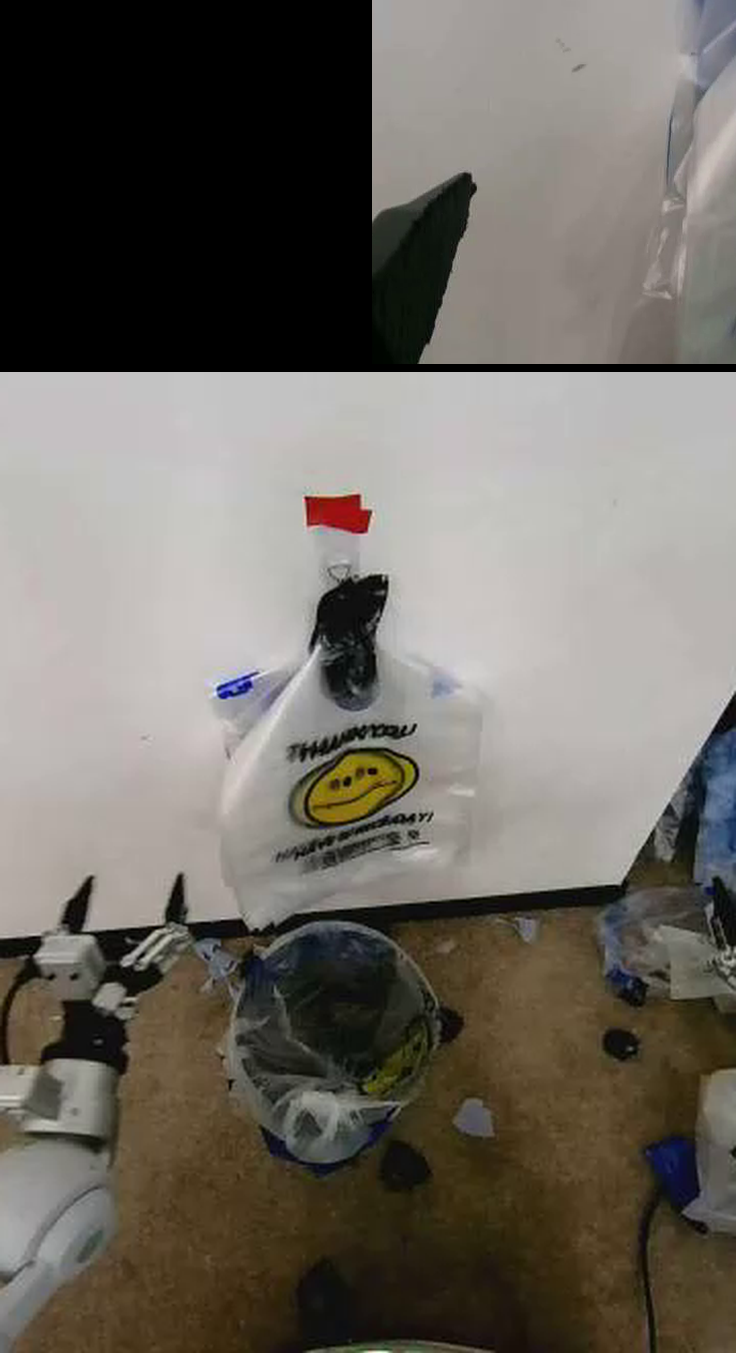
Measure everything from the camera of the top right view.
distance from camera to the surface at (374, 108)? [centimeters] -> Roughly 30.3 centimeters.
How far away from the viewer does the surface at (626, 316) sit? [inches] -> Roughly 14.6 inches.
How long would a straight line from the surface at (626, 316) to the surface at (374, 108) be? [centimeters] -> Roughly 28.6 centimeters.
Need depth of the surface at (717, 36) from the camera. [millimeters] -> Roughly 295 millimeters.
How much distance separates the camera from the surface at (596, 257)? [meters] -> Roughly 0.350 meters.
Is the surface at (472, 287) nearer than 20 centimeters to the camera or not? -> No.
